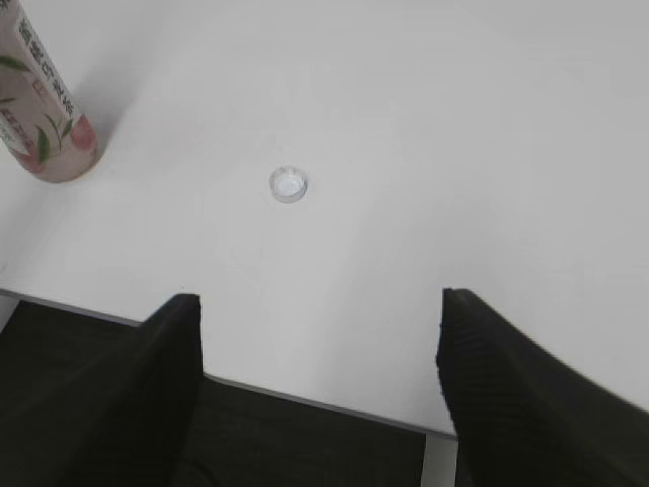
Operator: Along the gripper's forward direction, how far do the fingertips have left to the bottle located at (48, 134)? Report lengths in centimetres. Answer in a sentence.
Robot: The fingertips would draw level with the bottle located at (48, 134) after a forward move of 27.5 centimetres.
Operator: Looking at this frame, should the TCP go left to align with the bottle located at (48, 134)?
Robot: yes
